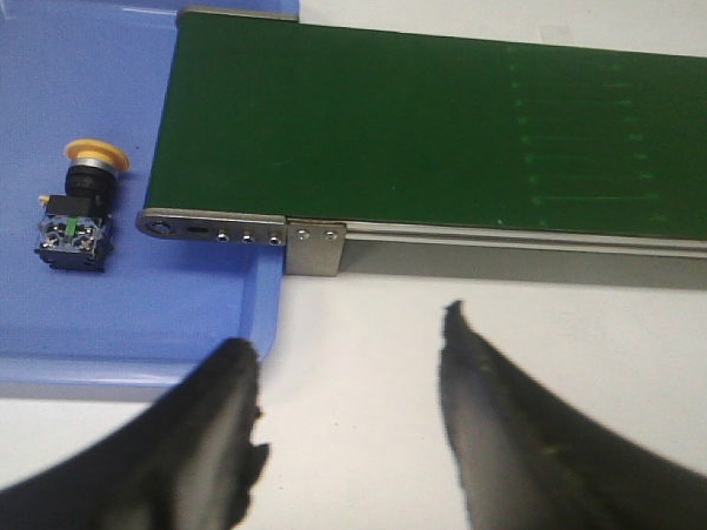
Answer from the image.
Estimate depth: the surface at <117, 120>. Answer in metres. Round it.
0.41m
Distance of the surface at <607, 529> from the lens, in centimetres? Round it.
6cm
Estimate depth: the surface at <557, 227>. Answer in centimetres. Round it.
34cm
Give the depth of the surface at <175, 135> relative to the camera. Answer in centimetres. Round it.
33cm
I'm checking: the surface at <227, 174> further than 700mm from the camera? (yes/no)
no
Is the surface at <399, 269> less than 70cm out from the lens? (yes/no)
yes
